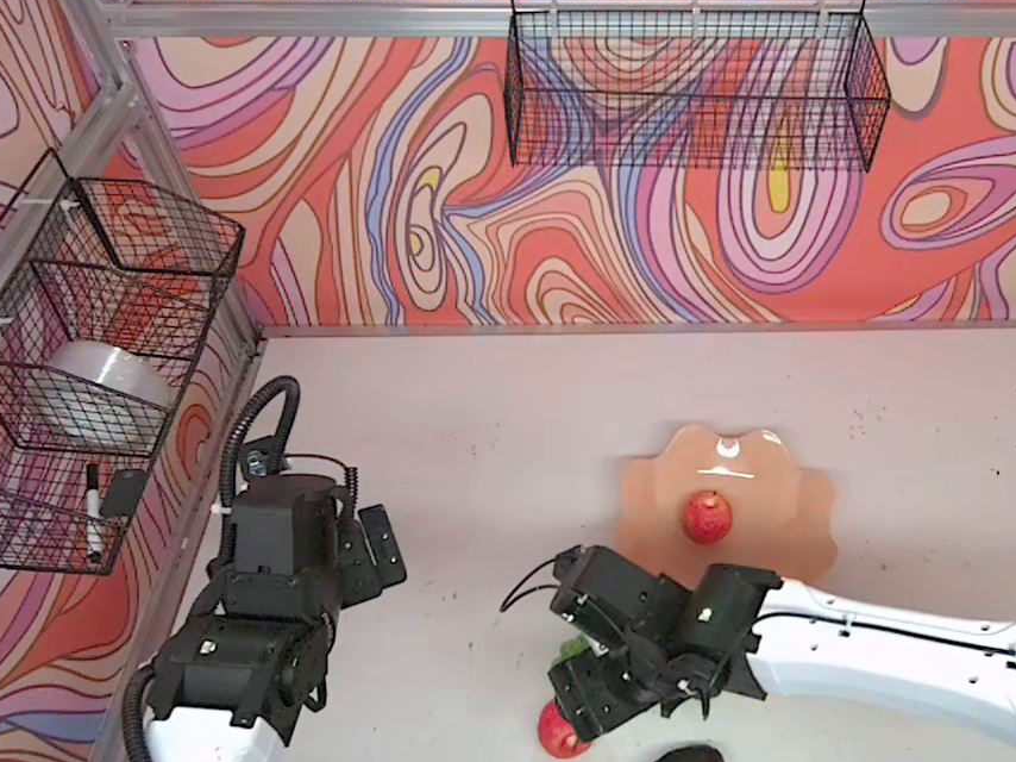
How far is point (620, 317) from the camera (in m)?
1.28
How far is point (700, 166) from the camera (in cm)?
110.8
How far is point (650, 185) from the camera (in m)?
1.11
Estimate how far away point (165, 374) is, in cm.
75.9
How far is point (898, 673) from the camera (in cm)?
50.6
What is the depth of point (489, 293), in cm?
122.9
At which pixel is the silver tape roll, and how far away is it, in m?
(105, 376), 0.751 m
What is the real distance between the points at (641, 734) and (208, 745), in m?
0.49
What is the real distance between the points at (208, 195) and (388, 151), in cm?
24.4
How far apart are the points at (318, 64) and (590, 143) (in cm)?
32.0
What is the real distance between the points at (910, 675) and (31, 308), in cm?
78.4
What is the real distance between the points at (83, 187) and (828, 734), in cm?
90.2
